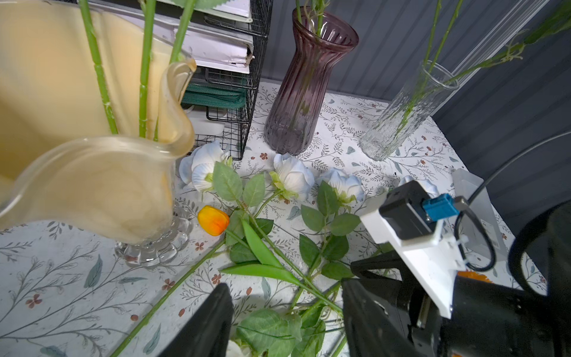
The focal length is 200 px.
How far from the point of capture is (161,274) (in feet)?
0.85

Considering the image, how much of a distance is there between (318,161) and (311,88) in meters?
0.16

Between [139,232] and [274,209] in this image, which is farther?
[274,209]

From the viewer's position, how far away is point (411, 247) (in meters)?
0.15

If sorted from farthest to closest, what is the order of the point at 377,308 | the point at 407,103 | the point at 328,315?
the point at 407,103
the point at 328,315
the point at 377,308

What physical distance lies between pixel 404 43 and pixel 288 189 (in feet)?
1.75

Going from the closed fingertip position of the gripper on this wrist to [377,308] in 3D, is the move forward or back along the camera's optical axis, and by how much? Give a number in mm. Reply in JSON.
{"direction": "back", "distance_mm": 20}

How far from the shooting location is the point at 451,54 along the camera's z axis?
59.1 centimetres

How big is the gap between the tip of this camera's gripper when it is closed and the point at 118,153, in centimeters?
10.5

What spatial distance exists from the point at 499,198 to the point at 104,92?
0.84 meters

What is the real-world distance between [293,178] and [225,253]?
146 mm

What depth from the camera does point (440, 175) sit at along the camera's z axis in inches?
20.85

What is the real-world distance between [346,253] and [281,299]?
0.410 ft

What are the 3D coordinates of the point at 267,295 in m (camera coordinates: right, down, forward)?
(-0.025, 0.152, 0.277)

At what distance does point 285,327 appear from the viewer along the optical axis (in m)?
0.25

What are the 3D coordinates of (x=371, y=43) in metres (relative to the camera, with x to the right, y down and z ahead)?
(0.232, -0.340, 0.537)

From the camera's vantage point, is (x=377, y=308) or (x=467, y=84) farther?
(x=467, y=84)

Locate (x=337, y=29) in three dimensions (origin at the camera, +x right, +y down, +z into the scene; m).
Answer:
(0.080, -0.212, 0.304)

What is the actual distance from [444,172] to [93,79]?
0.70m

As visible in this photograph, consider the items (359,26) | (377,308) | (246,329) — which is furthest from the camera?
(359,26)

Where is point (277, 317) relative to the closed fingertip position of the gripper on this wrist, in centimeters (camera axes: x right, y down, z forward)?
(-1.0, 11.2, 15.2)

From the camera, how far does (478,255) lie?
0.42 m

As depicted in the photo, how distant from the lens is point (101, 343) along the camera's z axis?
0.21m

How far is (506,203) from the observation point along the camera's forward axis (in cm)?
53.4

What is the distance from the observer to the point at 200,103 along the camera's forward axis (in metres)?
0.30

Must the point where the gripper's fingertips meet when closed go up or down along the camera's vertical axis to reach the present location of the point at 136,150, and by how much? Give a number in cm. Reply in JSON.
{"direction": "up", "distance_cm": 6.3}
